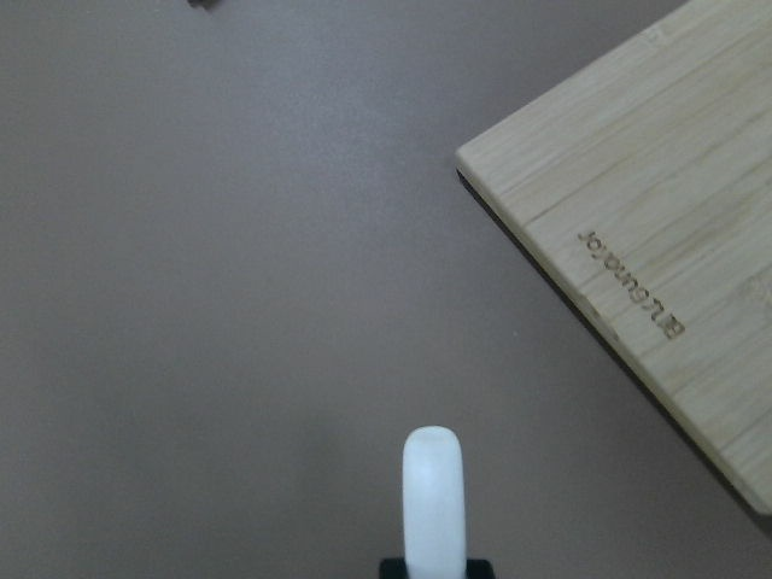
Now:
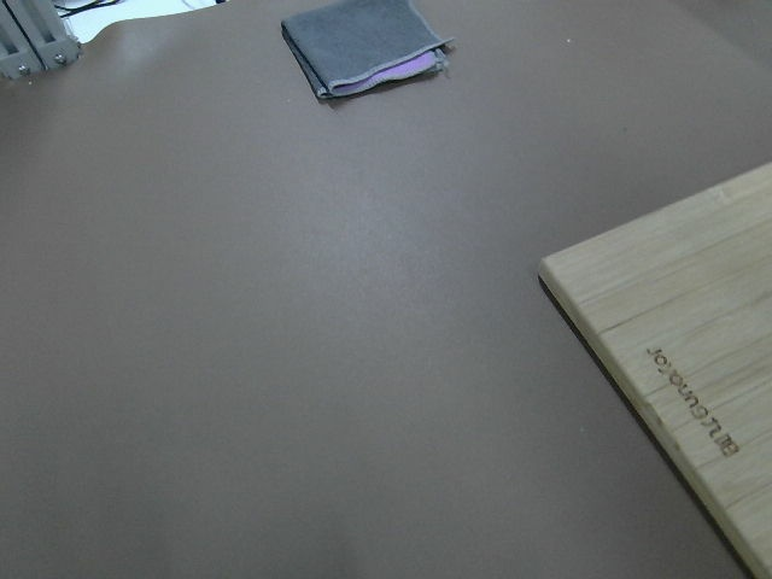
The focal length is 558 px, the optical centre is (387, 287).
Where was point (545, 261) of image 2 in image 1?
[460, 152]
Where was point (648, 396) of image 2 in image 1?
[581, 287]
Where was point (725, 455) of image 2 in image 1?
[669, 338]
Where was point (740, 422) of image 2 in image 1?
[685, 299]
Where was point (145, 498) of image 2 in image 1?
[66, 482]
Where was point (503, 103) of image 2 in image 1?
out of view
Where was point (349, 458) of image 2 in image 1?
[270, 406]
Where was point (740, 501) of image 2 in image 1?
[688, 384]
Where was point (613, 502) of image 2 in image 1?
[553, 406]
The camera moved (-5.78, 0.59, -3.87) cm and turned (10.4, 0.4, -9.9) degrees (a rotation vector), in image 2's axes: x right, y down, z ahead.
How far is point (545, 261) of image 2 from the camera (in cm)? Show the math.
In image 1: (460, 152)
Lens distortion: small
Corrected for the turn = (460, 152) rotated by (-10.4, -0.4, 9.9) degrees = (467, 269)
Disparity in x = 467 - 545 = -78 px
Pixels from centre = 467 - 387 = 80 px
Depth = (focal length × move right - pixels from centre × move ahead) / disparity = (558 × (-5.78) - 80 × (-3.87)) / (-78) = (-3225.24 - (-309.6)) / (-78) = -2915.64 / (-78) = 37.4 cm
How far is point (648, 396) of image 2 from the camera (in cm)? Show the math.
In image 1: (581, 287)
Lens distortion: small
Corrected for the turn = (581, 287) rotated by (-10.4, -0.4, 9.9) degrees = (569, 423)
Disparity in x = 569 - 648 = -79 px
Pixels from centre = 569 - 387 = 182 px
Depth = (focal length × move right - pixels from centre × move ahead) / disparity = (558 × (-5.78) - 182 × (-3.87)) / (-79) = (-3225.24 - (-704.34)) / (-79) = -2520.9 / (-79) = 31.9 cm
